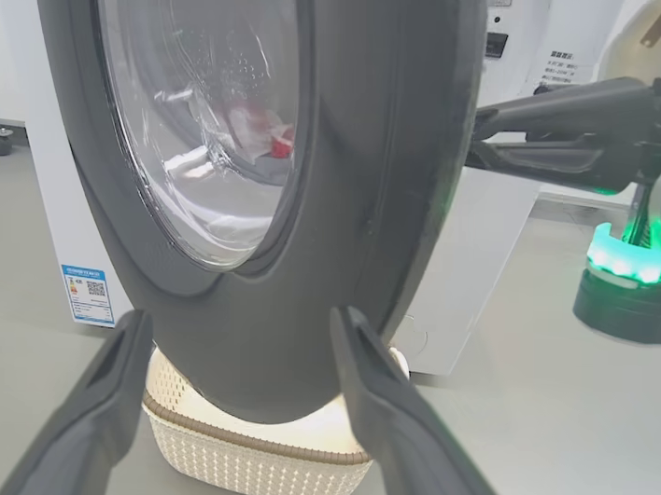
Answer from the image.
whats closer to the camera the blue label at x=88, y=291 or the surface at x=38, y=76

I'd say the surface at x=38, y=76.

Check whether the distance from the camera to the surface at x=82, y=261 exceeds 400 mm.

Yes

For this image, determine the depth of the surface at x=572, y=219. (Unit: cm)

132.2 cm, roughly.

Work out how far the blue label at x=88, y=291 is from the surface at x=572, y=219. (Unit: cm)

My estimate is 120.3 cm.

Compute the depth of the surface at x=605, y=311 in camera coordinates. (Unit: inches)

Roughly 7.9 in from the viewpoint.

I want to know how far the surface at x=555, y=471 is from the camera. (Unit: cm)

I'd estimate 64.5 cm.

